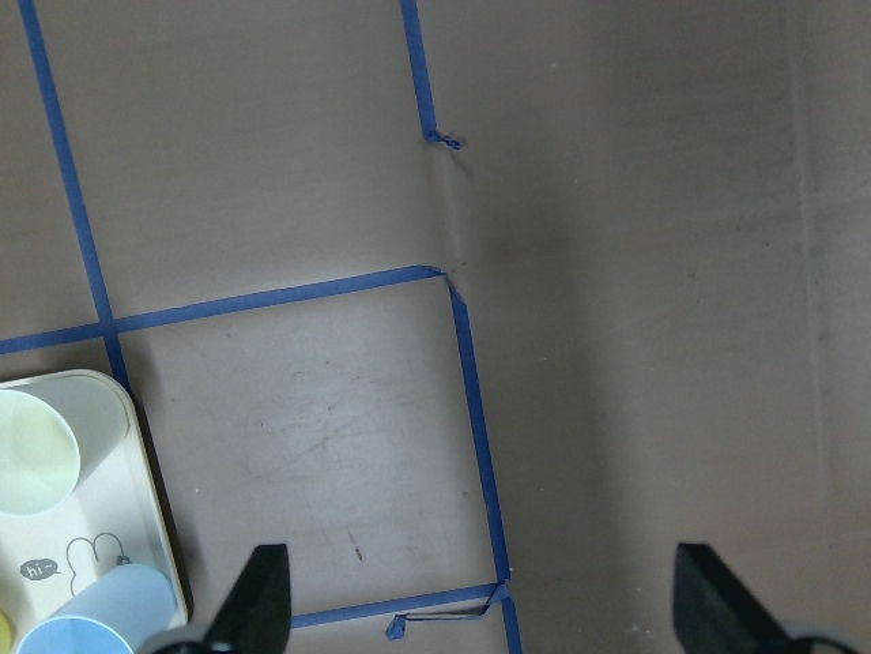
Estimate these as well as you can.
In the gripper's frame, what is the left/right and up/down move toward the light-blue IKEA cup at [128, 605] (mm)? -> left 215 mm; down 148 mm
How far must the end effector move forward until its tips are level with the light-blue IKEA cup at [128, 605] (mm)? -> 231 mm
